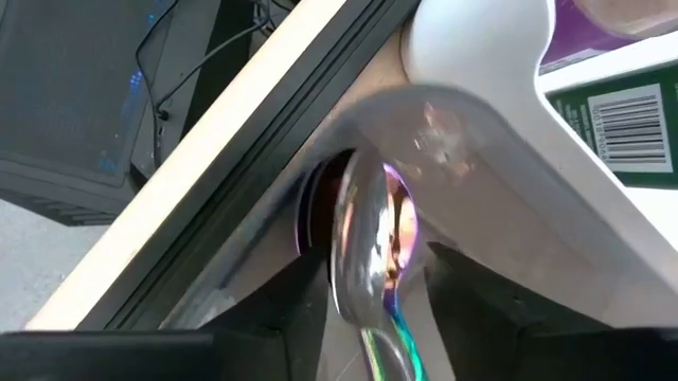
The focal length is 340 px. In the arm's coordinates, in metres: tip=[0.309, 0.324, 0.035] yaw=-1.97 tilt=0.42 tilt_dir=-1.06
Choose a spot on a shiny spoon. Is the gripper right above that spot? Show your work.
Shiny spoon: at (364, 249)
Where the gripper would land: (369, 252)
Gap right in the image ≈ -0.001 m
Gap up in the image ≈ 0.001 m
Image right, in the arm's axes = (cos(yaw), sin(yaw)) = (cos(-1.97), sin(-1.97)) = (-0.389, -0.921)
Image up, in the arm's axes = (-sin(yaw), cos(yaw)) = (0.921, -0.389)
Move = gap right · image right + gap up · image up = -0.001 · (-0.389, -0.921) + 0.001 · (0.921, -0.389) = (0.001, 0.001) m
Goal = tip + move = (0.309, 0.324) + (0.001, 0.001) = (0.310, 0.325) m
Length of the move = √(0.001² + 0.001²) = 0.001 m
Lined up (within 0.02 m)? 0.001 < 0.02, so yes
